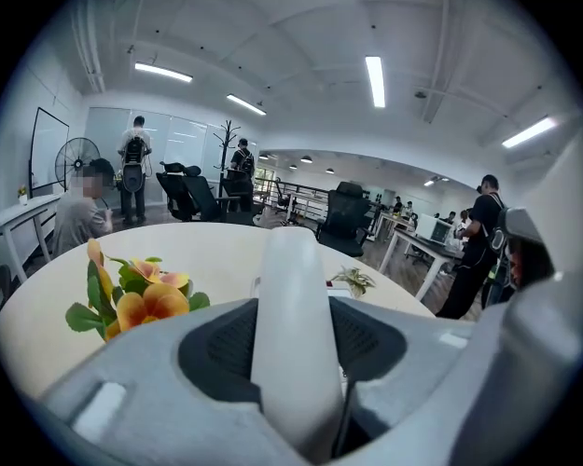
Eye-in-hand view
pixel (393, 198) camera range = 4.69 m
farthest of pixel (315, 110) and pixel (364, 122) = pixel (315, 110)
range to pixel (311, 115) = 3.59 m
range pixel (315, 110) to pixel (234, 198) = 4.25 m
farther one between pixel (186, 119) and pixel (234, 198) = pixel (186, 119)
